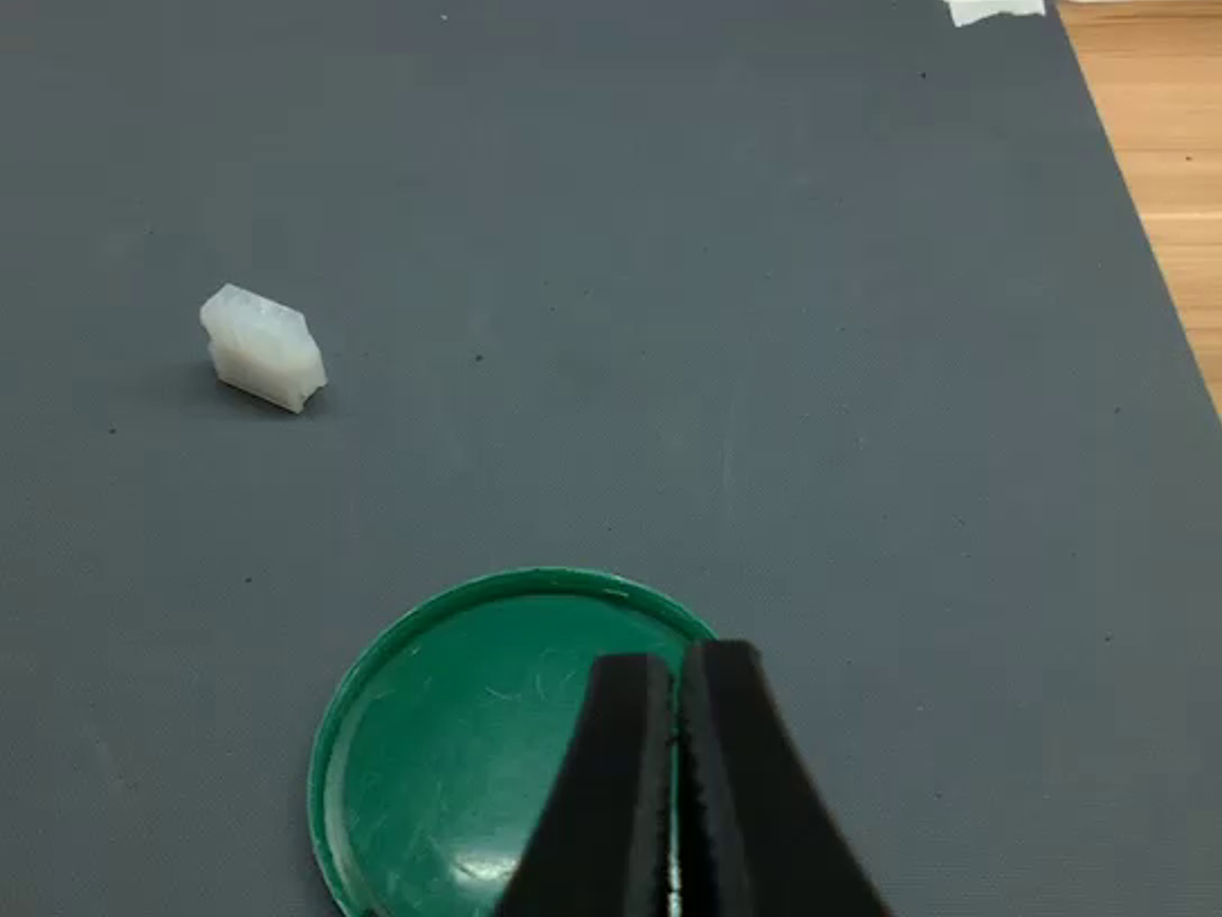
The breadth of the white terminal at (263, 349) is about 3.2 centimetres.
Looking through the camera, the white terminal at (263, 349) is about 31.8 centimetres away.
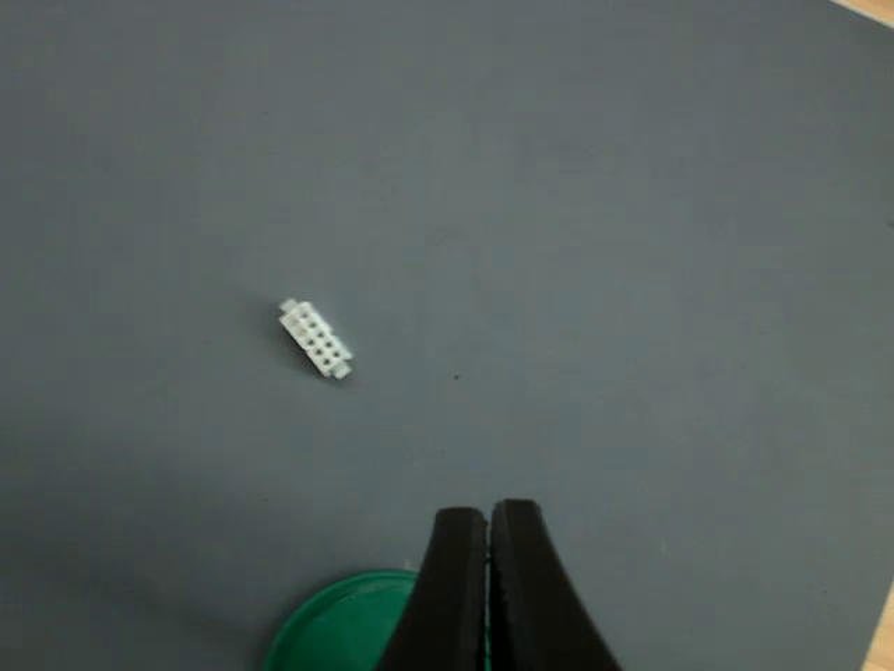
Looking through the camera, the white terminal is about 28.9 centimetres away.
